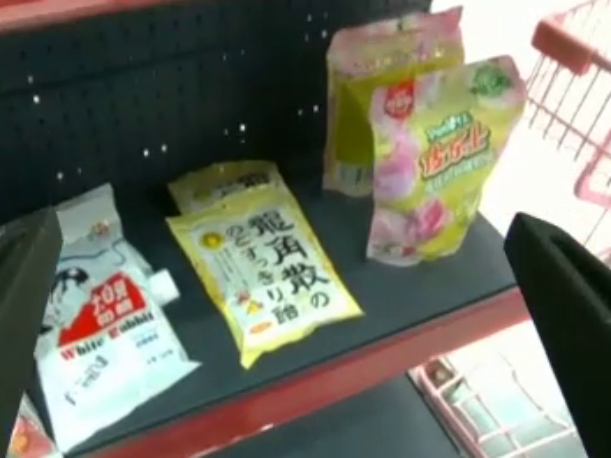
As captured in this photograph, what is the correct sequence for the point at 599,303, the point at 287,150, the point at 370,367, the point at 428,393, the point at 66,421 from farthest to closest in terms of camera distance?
the point at 428,393
the point at 287,150
the point at 370,367
the point at 66,421
the point at 599,303

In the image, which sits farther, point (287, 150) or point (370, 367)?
point (287, 150)

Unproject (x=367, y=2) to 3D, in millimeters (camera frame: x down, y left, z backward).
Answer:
(-244, -64, -653)

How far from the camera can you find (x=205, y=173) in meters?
0.685

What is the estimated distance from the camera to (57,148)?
58.1 cm

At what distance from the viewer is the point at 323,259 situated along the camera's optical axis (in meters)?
0.604

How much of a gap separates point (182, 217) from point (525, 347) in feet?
2.710

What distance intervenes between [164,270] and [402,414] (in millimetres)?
536

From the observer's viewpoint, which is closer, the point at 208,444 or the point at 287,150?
the point at 208,444

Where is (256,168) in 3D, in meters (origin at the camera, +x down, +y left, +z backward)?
(-0.071, 0.062, -0.700)

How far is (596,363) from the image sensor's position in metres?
0.100

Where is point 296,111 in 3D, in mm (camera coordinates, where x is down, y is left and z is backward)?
(-139, 13, -708)

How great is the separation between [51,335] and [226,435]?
180mm

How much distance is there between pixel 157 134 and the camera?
2.079 ft

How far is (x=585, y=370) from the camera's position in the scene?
0.103m

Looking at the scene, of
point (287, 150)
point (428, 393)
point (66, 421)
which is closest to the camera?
point (66, 421)

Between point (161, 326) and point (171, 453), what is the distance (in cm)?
11.2

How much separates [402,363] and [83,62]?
42.4 cm

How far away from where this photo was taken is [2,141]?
21.51 inches

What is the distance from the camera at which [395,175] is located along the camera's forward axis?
1.811 ft

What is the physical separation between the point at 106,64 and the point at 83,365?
0.938 feet

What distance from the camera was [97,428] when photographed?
46.7 cm
